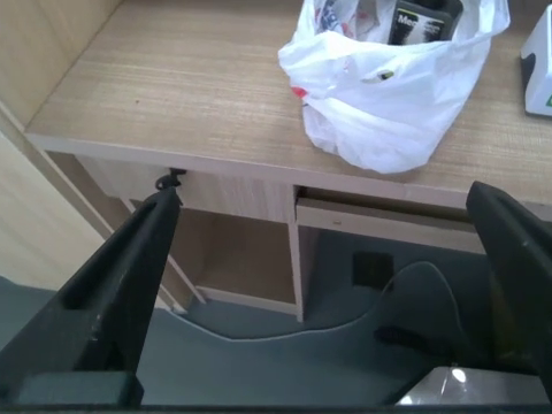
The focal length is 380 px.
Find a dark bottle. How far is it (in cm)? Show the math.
Location: (426, 17)
Edge pixels: (392, 22), (457, 22)
Span in the image = 457 - 392 = 65 px
Actual span ≈ 6.1 cm
Distance = focal length × actual span / span in the image = 380 × 6.1 / 65 = 35.7 cm
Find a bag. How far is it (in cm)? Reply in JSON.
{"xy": [384, 92], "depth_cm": 28.1}
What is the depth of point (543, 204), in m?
0.343
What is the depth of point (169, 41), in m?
0.490
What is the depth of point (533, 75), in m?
0.390
